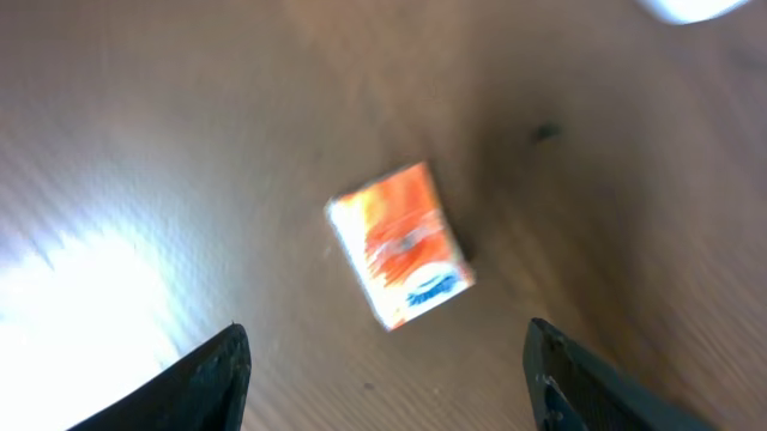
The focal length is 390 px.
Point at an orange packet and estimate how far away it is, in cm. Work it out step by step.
Pixel: (387, 220)
Endpoints: (374, 183), (428, 309)
Apparent span = sqrt((428 - 374)^2 + (309 - 183)^2) = 137 px
True span ≈ 7.2 cm
Depth = focal length * true span / apparent span = 390 * 7.2 / 137 = 20.5 cm
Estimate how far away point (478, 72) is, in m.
0.241
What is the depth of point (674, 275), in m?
0.273
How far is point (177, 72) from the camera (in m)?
0.203
